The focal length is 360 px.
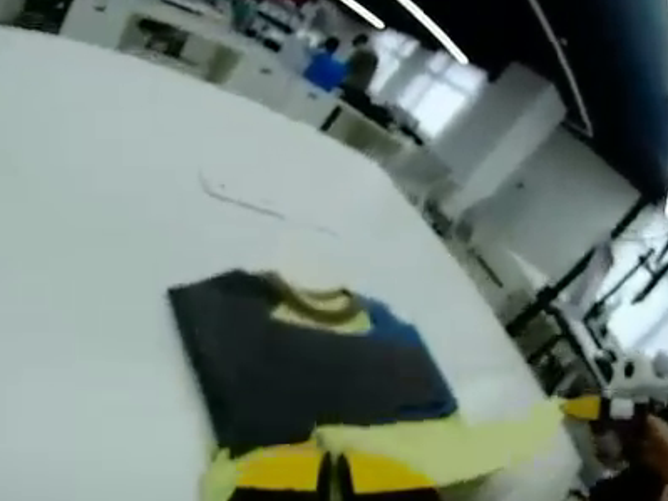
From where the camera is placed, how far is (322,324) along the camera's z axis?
0.384m

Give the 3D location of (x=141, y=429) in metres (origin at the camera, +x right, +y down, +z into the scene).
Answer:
(-0.128, 0.113, 0.187)

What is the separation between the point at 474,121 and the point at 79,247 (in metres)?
4.722

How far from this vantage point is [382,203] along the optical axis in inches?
37.08

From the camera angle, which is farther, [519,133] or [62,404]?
[519,133]

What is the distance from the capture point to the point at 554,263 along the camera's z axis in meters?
3.826

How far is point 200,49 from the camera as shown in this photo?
3.630 m

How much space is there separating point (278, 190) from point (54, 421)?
1.633 ft

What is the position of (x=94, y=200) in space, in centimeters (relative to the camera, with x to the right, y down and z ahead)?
(-25.1, -6.2, 31.4)

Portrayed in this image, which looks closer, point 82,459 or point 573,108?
point 82,459

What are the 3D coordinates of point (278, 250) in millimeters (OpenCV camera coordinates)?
(-71, -1, 455)

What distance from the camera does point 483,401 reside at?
0.483 meters

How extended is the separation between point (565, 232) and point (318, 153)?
411.9 cm

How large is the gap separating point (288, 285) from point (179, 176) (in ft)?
0.723

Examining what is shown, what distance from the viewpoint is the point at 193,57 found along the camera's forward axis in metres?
3.679

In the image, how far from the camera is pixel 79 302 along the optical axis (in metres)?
0.224

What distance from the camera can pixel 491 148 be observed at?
153.60 inches

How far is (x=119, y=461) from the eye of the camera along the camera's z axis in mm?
160

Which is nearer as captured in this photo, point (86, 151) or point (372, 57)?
point (86, 151)

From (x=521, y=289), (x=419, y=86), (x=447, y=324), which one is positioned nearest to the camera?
(x=447, y=324)

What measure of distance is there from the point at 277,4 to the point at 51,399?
6.048 m

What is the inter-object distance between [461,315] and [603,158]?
15.416 feet

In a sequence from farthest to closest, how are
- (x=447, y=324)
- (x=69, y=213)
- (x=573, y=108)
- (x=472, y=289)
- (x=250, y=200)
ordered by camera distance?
1. (x=573, y=108)
2. (x=472, y=289)
3. (x=447, y=324)
4. (x=250, y=200)
5. (x=69, y=213)
